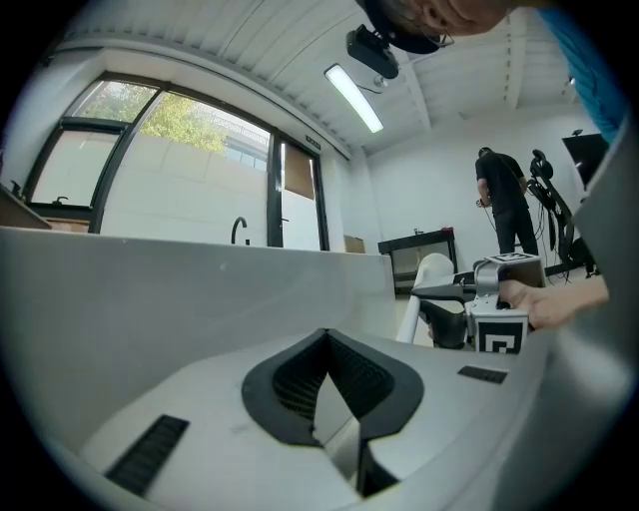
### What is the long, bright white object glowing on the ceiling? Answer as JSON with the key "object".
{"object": "ceiling light"}

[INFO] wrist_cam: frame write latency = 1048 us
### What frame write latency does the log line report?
The log line reports a frame write latency of 1048 us.

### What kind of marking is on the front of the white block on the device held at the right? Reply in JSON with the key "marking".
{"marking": "black-and-white square fiducial marker"}

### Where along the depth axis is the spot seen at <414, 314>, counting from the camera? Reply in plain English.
The z-distance from the camera to the spot seen at <414, 314> is 0.6 feet.

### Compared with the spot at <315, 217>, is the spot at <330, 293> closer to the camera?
Yes.

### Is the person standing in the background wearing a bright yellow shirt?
No, the shirt is black.

